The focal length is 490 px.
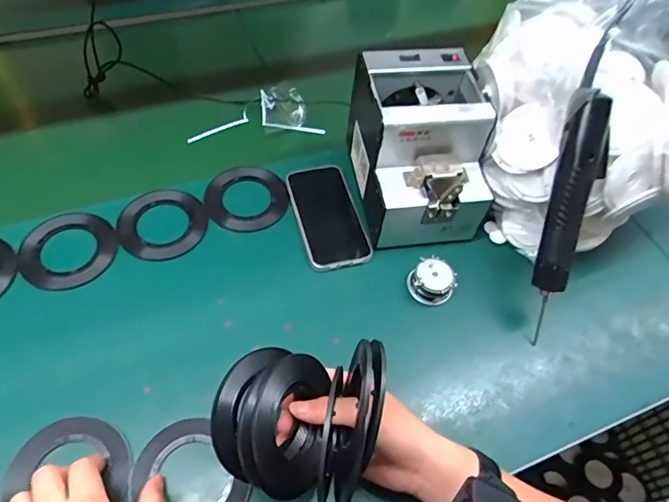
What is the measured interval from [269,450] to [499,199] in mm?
388

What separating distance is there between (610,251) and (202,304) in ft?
1.590

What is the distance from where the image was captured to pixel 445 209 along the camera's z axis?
533 mm

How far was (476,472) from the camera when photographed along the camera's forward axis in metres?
0.391

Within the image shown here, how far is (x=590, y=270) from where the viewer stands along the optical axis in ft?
1.890

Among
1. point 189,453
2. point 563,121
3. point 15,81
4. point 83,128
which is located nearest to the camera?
point 189,453

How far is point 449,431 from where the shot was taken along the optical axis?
0.473 meters

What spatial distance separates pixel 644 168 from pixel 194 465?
52.7 cm

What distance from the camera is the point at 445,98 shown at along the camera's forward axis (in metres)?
0.579

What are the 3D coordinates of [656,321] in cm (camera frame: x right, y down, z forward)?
(36.8, 8.0, 56.2)

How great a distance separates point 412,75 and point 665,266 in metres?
0.385

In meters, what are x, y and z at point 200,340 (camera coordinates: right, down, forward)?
(-0.138, 0.092, 0.504)

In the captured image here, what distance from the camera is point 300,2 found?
0.966 metres

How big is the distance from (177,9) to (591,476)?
4.402 feet

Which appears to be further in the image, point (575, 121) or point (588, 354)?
point (588, 354)

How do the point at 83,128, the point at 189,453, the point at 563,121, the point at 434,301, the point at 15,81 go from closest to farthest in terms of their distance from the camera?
the point at 189,453 → the point at 563,121 → the point at 434,301 → the point at 83,128 → the point at 15,81

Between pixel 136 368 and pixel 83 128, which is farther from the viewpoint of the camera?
pixel 83 128

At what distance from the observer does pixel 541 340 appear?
53.1 cm

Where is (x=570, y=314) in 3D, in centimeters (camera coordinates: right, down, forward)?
(26.2, 7.1, 54.5)

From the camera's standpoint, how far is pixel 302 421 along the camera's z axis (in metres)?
0.406

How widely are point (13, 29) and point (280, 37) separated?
19.37 inches

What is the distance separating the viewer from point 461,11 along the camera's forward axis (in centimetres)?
119.8
